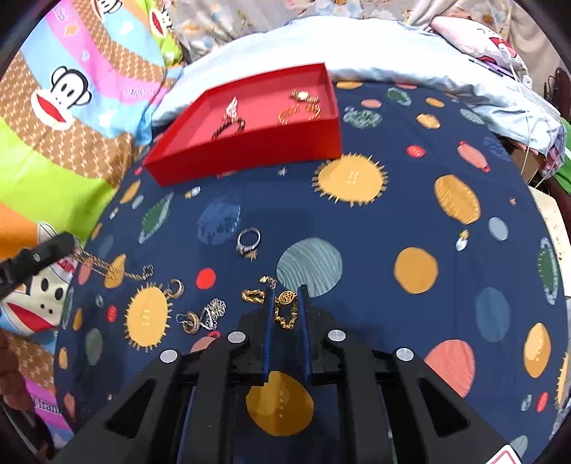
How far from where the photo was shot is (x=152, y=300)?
181mm

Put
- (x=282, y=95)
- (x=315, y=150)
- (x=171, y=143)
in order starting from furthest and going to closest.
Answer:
(x=282, y=95), (x=171, y=143), (x=315, y=150)

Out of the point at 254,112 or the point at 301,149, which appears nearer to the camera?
the point at 301,149

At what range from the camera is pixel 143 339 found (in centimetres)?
16.1

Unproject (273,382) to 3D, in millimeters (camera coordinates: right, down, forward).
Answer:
(-9, 95, 125)

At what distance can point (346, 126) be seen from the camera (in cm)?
24.3

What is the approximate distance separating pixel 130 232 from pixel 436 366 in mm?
351

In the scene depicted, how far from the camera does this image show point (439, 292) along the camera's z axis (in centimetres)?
12.7

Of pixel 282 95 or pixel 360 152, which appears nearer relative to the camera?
pixel 360 152

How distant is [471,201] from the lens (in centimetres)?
15.4

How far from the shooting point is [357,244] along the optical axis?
0.163m

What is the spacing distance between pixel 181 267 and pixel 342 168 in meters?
0.182

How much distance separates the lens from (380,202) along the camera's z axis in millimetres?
176

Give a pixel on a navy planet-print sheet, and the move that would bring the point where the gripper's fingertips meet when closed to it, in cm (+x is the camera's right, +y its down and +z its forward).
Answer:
(410,199), offset (10.8, -7.2, 4.2)

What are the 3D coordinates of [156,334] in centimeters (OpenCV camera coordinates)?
(-11.7, 8.5, 16.1)

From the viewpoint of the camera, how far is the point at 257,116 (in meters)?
0.306

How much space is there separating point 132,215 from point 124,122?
0.311m

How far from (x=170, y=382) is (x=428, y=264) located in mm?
169
